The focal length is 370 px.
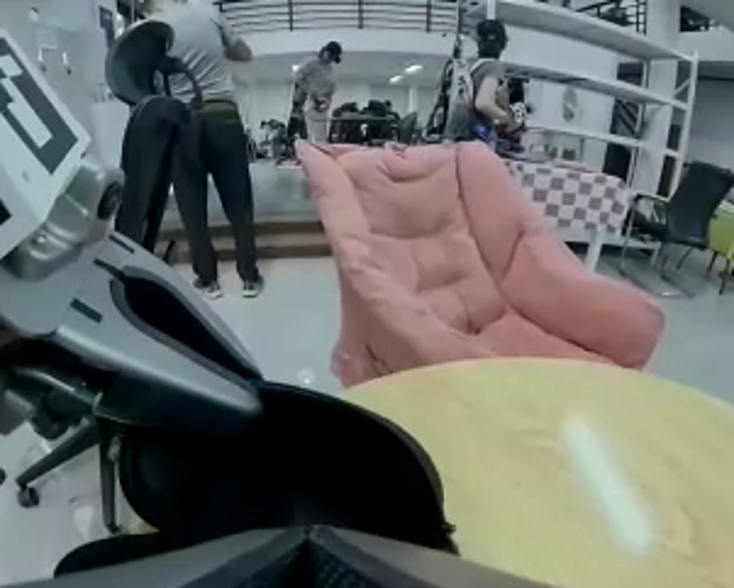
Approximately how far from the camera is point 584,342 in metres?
0.845

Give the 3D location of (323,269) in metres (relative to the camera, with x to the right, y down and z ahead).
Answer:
(-0.310, -0.178, 2.611)

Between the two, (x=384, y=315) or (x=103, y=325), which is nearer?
(x=103, y=325)

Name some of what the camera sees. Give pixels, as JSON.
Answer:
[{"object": "case", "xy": [269, 445]}]

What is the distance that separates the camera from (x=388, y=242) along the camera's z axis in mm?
930

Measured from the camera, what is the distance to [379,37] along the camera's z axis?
667.8cm

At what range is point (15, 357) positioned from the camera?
10.1cm

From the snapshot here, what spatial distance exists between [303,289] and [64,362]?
223.7cm

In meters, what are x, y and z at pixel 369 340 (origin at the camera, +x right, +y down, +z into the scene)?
(0.006, 0.096, 0.764)

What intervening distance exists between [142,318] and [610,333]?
0.940m

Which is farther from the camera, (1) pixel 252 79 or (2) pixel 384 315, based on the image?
(1) pixel 252 79

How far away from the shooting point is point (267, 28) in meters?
6.247

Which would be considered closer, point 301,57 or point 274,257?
point 274,257

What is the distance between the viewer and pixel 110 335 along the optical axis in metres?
0.116

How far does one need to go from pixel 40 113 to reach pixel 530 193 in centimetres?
204.9

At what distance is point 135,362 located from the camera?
118 mm

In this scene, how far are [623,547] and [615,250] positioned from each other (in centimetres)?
389.3

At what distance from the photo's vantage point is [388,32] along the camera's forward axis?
666.2 centimetres
